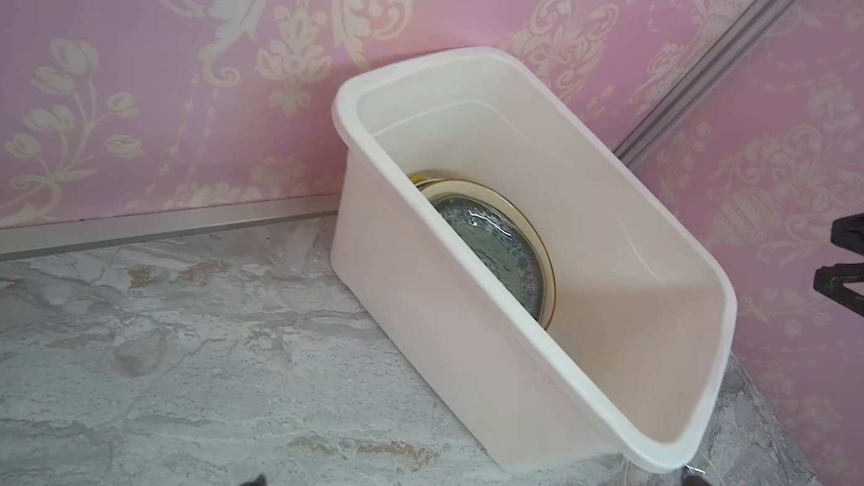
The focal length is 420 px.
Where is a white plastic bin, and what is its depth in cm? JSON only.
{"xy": [658, 278], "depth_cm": 42.2}
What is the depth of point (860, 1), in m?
0.52
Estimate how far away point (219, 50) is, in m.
0.30
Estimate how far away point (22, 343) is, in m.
0.29
